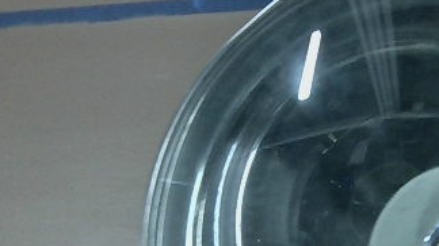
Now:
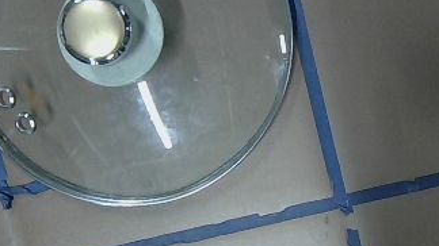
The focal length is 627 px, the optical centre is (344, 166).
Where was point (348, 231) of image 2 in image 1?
out of view
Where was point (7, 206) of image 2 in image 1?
out of view
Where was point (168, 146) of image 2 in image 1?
out of view
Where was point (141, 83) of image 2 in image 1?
out of view
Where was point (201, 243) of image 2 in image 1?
out of view
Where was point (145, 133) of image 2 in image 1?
out of view
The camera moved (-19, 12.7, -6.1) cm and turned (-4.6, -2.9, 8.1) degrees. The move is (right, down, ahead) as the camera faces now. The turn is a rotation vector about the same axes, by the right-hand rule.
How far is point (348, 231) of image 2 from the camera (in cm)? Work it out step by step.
In image 1: out of view, so can't triangulate
Estimated depth ≈ 46.1 cm
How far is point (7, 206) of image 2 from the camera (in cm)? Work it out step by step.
In image 1: out of view, so can't triangulate
Estimated depth ≈ 45.5 cm
